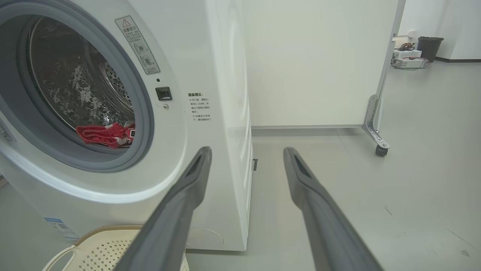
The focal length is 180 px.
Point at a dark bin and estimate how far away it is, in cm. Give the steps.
Position in the image: (428, 46)
Endpoints: (418, 42), (437, 50)
Apparent span = sqrt((437 - 418)^2 + (50 - 42)^2) = 21 px
Actual span: about 21.6 cm
Distance from the camera = focal length * actual span / apparent span = 180 * 21.6 / 21 = 185.1 cm
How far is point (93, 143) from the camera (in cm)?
42.7
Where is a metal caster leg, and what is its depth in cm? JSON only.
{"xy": [377, 139], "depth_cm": 80.5}
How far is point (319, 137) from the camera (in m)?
0.96
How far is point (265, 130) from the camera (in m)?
1.04
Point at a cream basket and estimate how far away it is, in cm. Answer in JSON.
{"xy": [94, 248], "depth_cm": 43.8}
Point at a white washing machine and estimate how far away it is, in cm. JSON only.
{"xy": [210, 75], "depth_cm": 24.9}
